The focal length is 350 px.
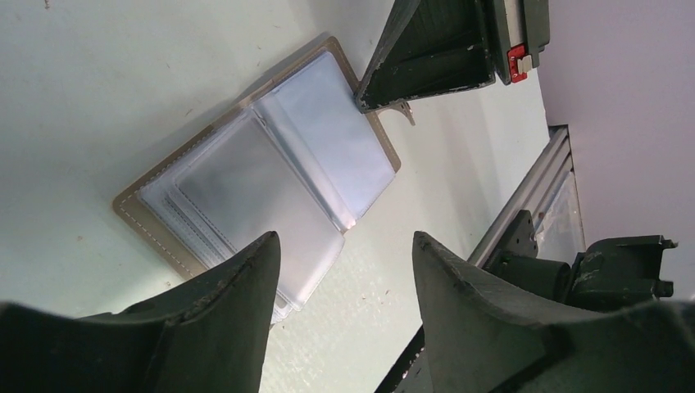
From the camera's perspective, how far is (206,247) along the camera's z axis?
16.7cm

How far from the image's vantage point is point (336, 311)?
0.234 m

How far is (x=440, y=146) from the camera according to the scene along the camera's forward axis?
1.033 feet

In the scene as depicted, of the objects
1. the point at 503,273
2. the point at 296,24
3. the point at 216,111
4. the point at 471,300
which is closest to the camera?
the point at 471,300

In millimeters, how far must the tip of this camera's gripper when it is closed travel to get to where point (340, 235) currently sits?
67

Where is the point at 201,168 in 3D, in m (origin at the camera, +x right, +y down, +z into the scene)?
(-0.069, -0.014, 0.163)

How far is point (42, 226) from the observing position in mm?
132

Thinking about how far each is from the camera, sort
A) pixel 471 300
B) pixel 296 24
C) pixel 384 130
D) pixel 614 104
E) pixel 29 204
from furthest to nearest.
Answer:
1. pixel 614 104
2. pixel 384 130
3. pixel 296 24
4. pixel 29 204
5. pixel 471 300

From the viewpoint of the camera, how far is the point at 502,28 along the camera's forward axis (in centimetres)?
16.3

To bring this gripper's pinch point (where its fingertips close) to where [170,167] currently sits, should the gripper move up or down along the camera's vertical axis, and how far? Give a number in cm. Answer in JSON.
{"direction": "up", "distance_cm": 3.2}

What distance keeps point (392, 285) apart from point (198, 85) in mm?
192

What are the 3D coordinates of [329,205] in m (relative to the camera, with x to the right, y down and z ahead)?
(-0.012, 0.005, 0.217)

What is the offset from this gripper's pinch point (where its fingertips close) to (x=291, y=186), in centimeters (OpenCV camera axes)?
(-3.0, -2.4, 4.3)

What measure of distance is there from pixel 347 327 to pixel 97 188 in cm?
16.9

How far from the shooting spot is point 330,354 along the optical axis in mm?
231

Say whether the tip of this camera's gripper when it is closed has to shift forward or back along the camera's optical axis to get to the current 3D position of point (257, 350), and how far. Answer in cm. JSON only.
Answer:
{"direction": "back", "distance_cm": 3.8}

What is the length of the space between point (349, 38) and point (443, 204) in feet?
0.540

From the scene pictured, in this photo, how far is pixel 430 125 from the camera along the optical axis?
0.304 metres

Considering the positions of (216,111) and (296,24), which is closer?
(216,111)

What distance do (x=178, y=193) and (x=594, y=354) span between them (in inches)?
6.29

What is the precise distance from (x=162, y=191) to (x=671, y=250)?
1.238 feet

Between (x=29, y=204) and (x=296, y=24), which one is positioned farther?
(x=296, y=24)

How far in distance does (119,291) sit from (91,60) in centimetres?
9.6

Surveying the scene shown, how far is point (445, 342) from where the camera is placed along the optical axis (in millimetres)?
99

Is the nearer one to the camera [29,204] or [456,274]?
[456,274]

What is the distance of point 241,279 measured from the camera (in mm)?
95

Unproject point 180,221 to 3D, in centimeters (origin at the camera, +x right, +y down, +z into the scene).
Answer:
(-7.8, 1.1, 16.1)
